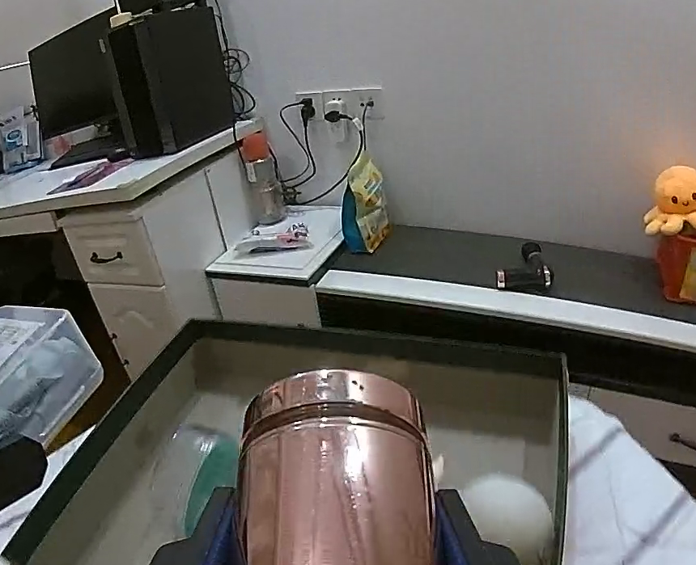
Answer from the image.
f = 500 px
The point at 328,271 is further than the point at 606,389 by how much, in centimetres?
25.6
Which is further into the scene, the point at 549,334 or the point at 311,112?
point at 311,112
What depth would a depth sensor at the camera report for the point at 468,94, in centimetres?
113.4
